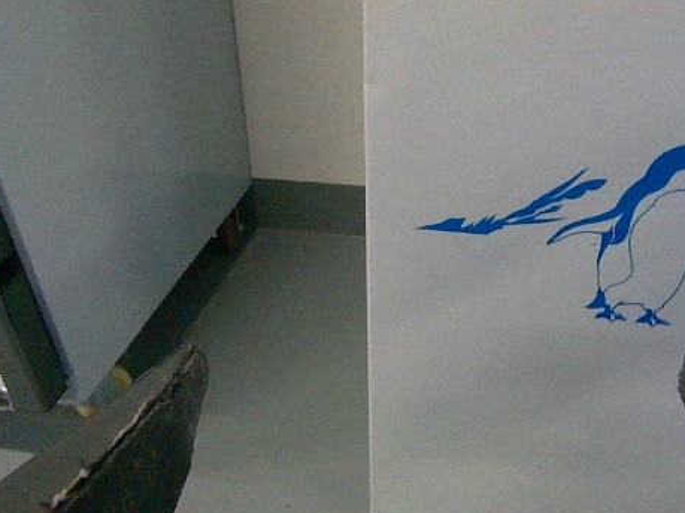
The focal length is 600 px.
Say the depth of point (382, 489).
The estimated depth of point (382, 489) from the camera is 562 mm.

Say the depth of point (666, 222).
The estimated depth of point (666, 222) from the camera is 342 mm.

Say the depth of point (621, 212).
The estimated depth of point (621, 212) from the camera is 344 mm.

Say the depth of point (469, 325).
The estimated depth of point (469, 325) from the camera is 419 mm.

Say the depth of point (449, 464).
The estimated depth of point (449, 464) from the camera is 510 mm.

Say the depth of point (502, 343).
The estimated depth of point (502, 343) from the camera is 420 mm.

What distance is point (394, 42) from the camera at?
The z-distance from the camera to point (394, 42) is 326 mm.

how far is it point (449, 464) to point (382, 489)
Between point (449, 464) and point (382, 489), the distance is 85 mm.

